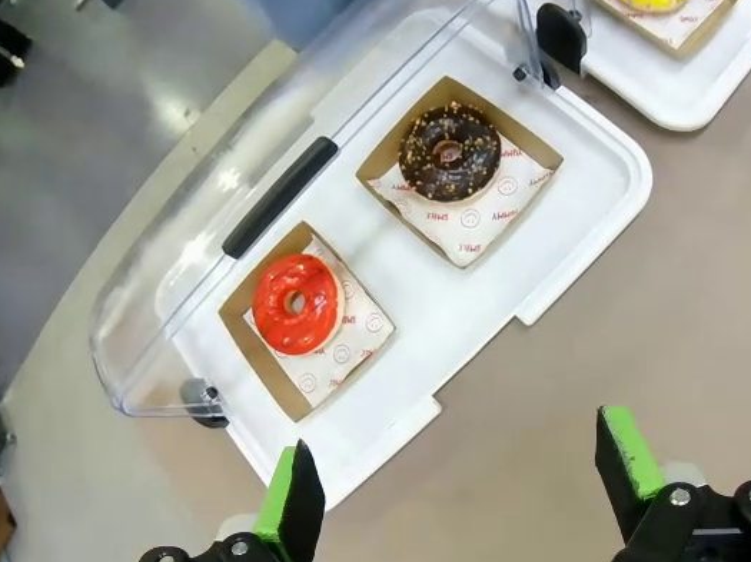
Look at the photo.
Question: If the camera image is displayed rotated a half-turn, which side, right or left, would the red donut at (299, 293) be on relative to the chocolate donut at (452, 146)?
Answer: right

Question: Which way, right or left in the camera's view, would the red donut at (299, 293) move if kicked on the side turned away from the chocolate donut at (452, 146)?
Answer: right

